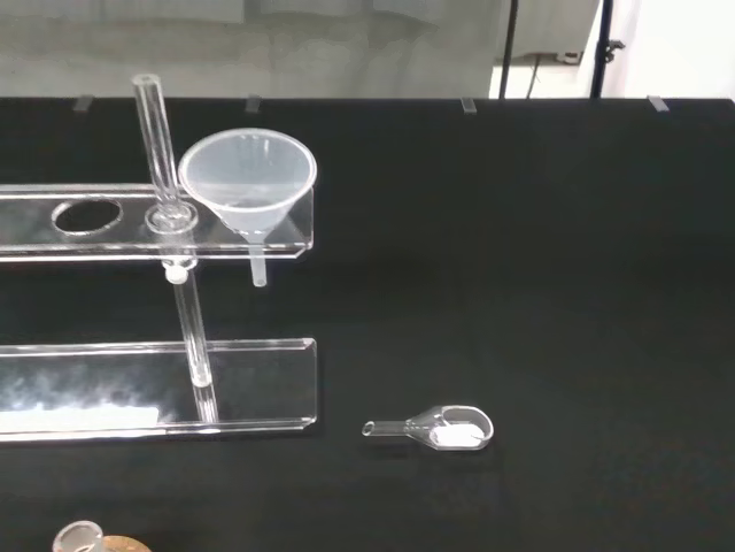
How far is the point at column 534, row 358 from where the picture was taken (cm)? 65.3 cm
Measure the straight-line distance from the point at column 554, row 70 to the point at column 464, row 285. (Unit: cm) 214.5 cm
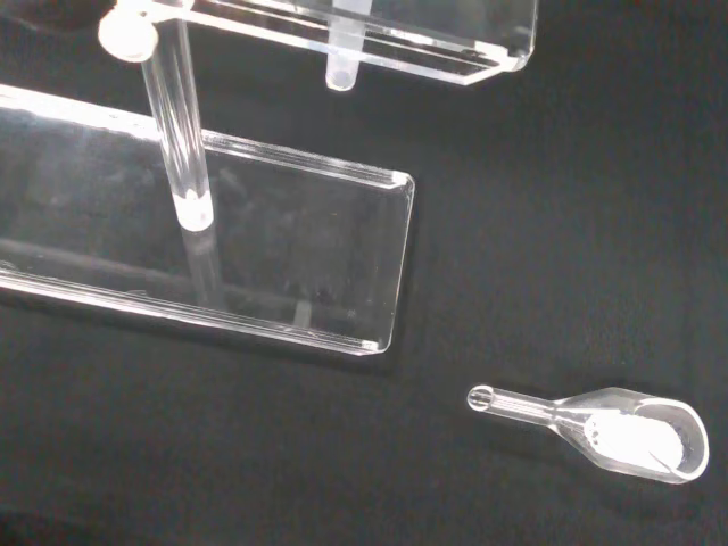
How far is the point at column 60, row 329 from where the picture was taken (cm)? 29.8 cm
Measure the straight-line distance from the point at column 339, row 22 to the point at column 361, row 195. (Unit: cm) 19.2 cm
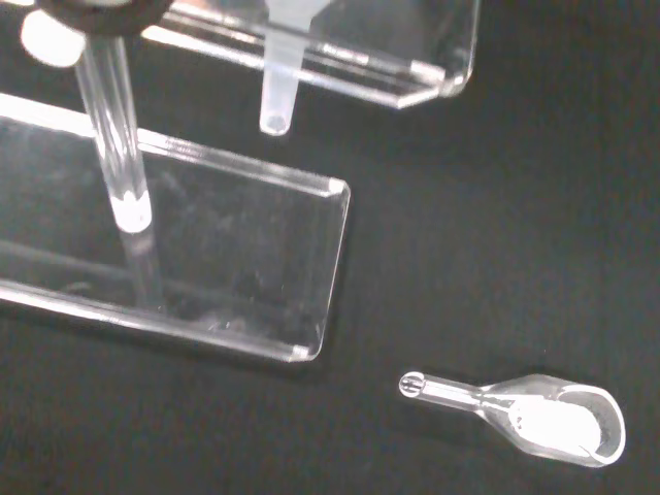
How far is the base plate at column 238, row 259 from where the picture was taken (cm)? 30.7 cm
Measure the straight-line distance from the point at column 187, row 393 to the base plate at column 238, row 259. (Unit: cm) 6.8 cm
